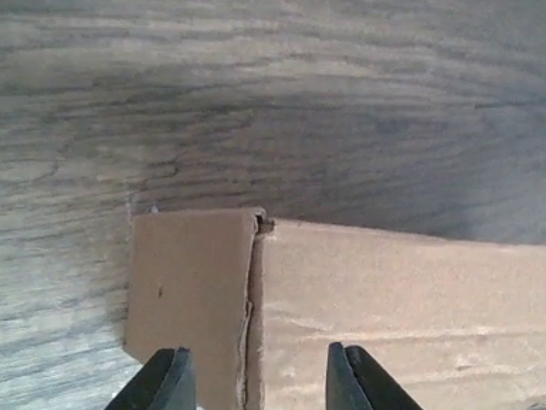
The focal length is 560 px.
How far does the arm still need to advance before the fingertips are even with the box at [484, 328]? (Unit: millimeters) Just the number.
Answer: 57
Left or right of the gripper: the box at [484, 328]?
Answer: right
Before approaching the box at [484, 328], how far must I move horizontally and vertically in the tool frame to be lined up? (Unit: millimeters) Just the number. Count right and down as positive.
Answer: [66, 37]
